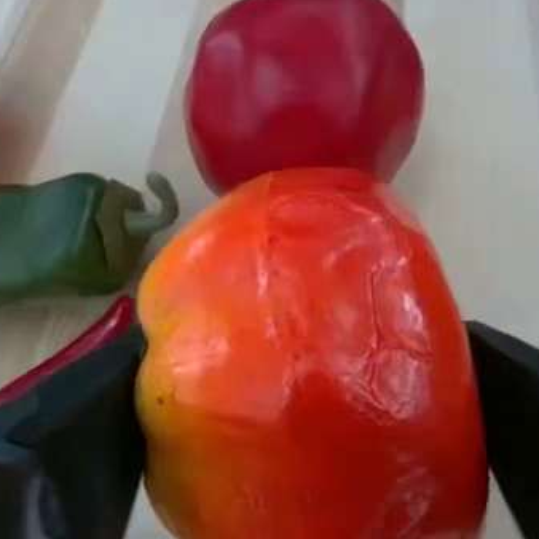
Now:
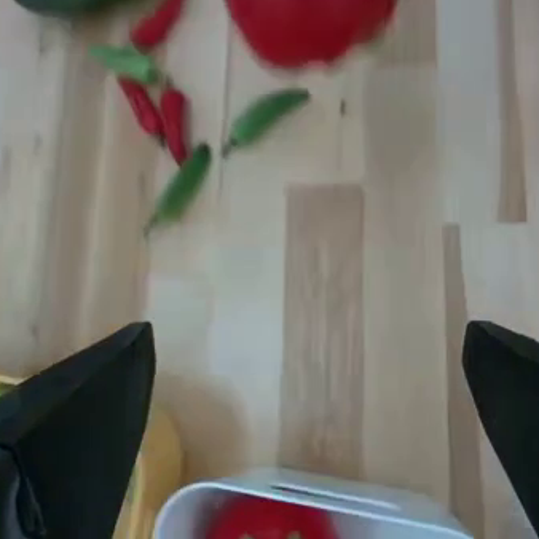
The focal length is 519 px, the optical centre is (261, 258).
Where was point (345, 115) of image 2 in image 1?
out of view
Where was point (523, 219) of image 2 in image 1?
out of view
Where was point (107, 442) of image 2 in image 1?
on the gripper
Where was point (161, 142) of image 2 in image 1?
out of view
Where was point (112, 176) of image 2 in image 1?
out of view
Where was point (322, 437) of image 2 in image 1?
out of view
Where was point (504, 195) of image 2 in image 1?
out of view
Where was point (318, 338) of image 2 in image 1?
out of view
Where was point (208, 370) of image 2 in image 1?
out of view
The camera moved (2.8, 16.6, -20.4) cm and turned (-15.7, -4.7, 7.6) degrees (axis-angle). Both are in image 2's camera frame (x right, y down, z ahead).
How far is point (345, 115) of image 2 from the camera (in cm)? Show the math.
In image 1: out of view, so can't triangulate
Depth: about 31.7 cm
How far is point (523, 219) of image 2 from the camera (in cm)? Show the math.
In image 1: out of view, so can't triangulate
Depth: about 28.1 cm
